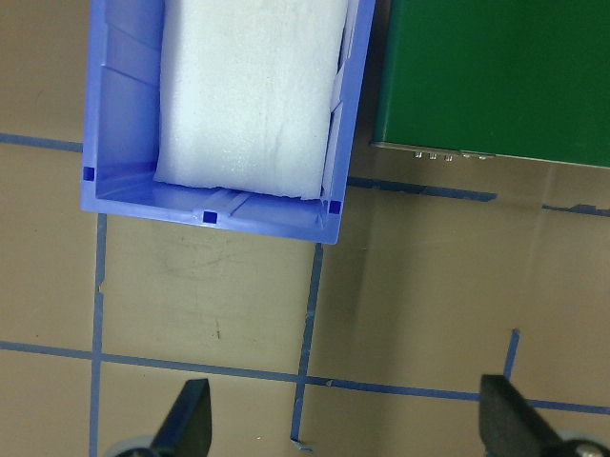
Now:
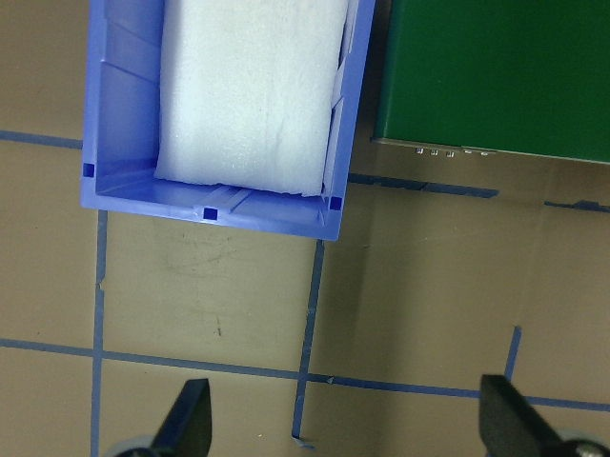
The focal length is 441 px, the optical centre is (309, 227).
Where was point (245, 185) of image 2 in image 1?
[244, 188]
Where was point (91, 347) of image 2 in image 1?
[89, 349]
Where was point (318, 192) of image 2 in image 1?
[317, 196]
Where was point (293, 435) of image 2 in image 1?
[291, 438]
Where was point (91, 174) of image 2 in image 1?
[91, 178]
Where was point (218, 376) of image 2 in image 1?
[217, 378]
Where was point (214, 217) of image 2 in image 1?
[214, 221]
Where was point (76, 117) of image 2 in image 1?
[76, 120]
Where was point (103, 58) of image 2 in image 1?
[103, 62]
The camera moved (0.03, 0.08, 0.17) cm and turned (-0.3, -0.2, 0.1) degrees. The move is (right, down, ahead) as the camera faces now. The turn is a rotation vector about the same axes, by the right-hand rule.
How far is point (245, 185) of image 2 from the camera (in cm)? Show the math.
Match in image 1: (244, 188)
Lens distortion: small
With the camera's turn undone = (244, 188) rotated by (0.3, 0.2, -0.1) degrees = (245, 186)
Shift in y = 186 - 185 = 1 px, too small to triangulate
Depth ≈ 43.8 cm
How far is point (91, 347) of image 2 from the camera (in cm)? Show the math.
Match in image 1: (89, 349)
Lens distortion: small
With the camera's turn undone = (89, 349) rotated by (0.3, 0.2, -0.1) degrees = (91, 347)
Shift in x = 91 - 91 = 0 px, too small to triangulate
Depth ≈ 50.6 cm
